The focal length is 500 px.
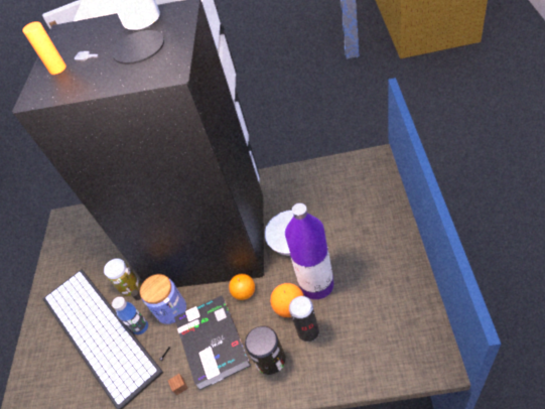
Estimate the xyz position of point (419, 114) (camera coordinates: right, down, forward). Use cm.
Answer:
(72.3, -44.2, 244.8)

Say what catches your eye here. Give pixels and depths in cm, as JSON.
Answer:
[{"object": "block", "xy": [177, 384], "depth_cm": 112.9}, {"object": "bottle", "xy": [130, 315], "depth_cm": 119.9}]

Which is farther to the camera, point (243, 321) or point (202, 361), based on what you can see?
point (243, 321)

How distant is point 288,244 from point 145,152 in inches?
14.11

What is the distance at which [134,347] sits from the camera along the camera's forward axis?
1.23 metres

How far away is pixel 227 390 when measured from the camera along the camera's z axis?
1129mm

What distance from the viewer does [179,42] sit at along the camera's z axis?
915 millimetres

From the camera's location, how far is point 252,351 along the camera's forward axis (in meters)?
1.06

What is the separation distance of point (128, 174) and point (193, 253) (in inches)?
11.70

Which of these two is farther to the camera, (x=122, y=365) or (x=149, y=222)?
(x=122, y=365)

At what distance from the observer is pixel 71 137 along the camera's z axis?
917 mm

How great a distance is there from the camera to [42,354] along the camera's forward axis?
128.3 centimetres

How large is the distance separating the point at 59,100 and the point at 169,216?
0.34 m

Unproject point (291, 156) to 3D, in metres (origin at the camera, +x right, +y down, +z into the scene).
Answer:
(0.093, -0.232, 2.430)

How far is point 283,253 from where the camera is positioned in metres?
1.28

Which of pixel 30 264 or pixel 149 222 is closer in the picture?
pixel 149 222

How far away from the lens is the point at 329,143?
2437 millimetres

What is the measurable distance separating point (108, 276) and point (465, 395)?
0.91m
